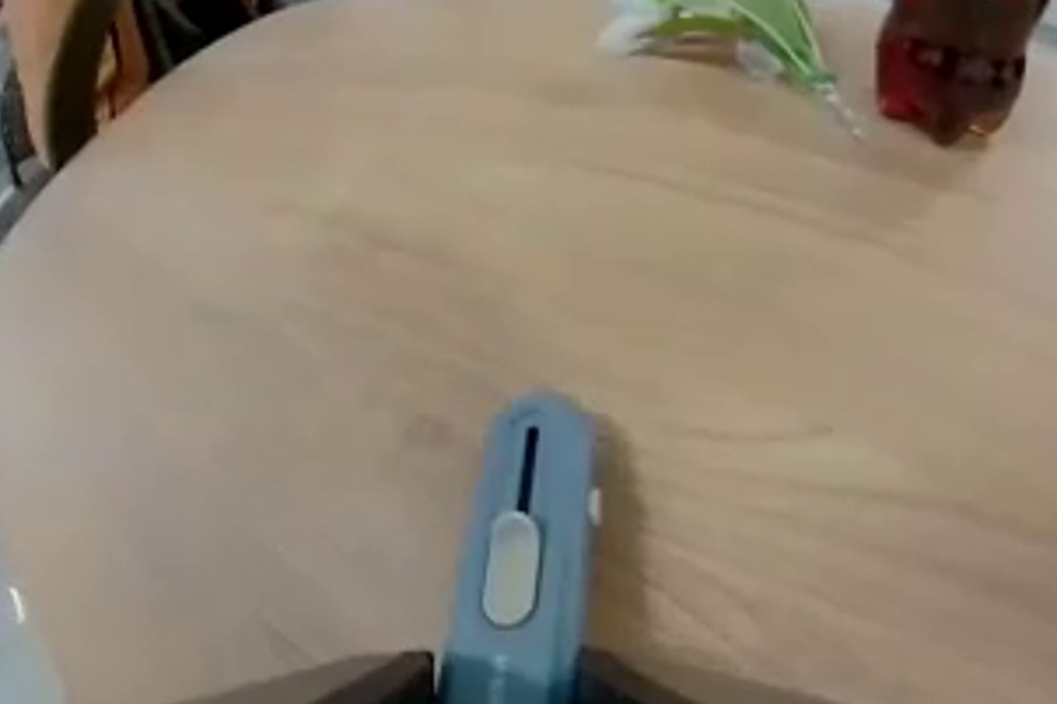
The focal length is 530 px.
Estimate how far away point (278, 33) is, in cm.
44.0
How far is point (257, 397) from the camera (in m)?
0.189
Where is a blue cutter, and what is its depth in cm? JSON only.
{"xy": [523, 572], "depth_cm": 11.3}
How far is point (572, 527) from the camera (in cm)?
11.6
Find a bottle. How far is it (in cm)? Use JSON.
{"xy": [950, 43], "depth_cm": 13.2}
